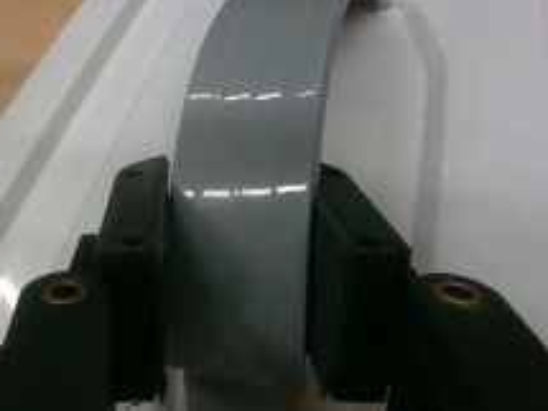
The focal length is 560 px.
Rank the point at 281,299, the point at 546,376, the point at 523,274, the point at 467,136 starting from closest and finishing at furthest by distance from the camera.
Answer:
the point at 546,376
the point at 281,299
the point at 523,274
the point at 467,136

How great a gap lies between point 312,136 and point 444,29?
0.112 m

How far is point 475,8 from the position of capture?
185mm

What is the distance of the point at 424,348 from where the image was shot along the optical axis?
0.068m

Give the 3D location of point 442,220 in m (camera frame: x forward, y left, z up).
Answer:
(0.138, -0.038, -0.003)

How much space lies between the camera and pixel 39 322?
0.199 feet

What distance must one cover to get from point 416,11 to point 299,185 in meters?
0.122

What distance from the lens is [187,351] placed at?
3.54 inches

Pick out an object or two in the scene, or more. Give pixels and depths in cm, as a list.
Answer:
- white lid (498, 131): 15.8 cm
- arched grey handle (263, 105): 9.3 cm

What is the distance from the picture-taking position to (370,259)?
74 mm

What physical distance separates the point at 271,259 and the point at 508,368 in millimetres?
36

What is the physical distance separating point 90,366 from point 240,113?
51 mm

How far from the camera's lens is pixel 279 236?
0.087 metres

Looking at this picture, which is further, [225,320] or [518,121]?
[518,121]

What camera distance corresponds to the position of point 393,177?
15.0cm

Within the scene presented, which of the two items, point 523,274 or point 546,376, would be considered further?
point 523,274

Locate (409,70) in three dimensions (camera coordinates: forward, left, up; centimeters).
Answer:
(17.5, -4.0, 4.1)

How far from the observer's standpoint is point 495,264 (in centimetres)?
12.7
